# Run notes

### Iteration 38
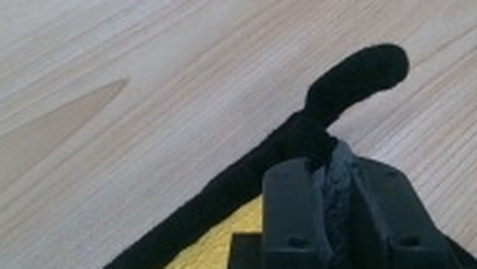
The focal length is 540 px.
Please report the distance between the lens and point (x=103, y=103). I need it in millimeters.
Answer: 180 millimeters.
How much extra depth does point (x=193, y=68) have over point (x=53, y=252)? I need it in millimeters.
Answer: 36 millimeters.

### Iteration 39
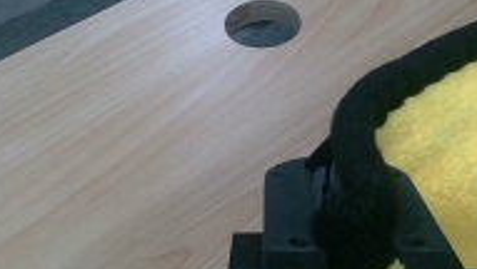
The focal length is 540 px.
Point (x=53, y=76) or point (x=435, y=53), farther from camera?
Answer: Point (x=53, y=76).
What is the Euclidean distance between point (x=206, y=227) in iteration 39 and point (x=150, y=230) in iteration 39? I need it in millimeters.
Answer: 26 millimeters.
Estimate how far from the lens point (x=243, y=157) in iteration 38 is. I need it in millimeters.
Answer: 174 millimeters.
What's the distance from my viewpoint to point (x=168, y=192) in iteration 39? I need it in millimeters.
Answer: 274 millimeters.
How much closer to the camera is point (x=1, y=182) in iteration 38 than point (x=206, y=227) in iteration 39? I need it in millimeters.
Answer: 96 millimeters.
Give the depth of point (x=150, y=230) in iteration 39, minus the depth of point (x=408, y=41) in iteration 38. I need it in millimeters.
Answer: 55 millimeters.
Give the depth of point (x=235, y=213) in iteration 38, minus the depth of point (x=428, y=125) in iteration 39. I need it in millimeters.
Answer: 63 millimeters.
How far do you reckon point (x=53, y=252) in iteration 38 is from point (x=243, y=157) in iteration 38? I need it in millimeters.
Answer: 63 millimeters.
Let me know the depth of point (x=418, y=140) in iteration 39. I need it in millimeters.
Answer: 99 millimeters.
